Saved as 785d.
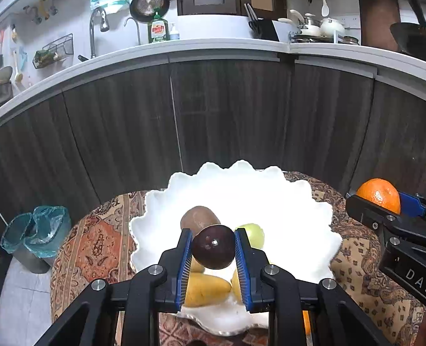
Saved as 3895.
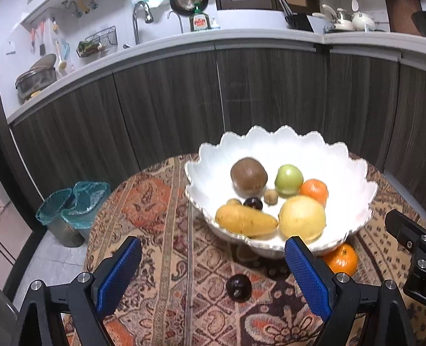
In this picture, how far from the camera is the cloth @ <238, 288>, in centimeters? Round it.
The cloth @ <238, 288> sits about 17cm away.
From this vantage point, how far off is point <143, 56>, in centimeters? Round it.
About 58cm from the camera.
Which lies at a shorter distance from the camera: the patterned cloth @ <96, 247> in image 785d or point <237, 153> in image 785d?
That would be the patterned cloth @ <96, 247> in image 785d.
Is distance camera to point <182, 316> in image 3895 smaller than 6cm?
no
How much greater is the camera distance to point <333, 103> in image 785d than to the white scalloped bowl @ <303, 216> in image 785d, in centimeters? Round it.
By about 18cm.
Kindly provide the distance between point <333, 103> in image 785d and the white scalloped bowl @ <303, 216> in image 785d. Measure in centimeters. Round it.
Close to 39cm.
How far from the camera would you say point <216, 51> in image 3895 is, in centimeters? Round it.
I'd estimate 59cm.
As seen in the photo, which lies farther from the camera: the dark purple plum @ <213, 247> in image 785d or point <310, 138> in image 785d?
Point <310, 138> in image 785d is the more distant one.
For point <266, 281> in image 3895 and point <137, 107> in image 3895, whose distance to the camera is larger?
Point <137, 107> in image 3895.
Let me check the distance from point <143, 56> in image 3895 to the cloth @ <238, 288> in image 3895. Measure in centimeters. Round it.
It comes to 74cm.
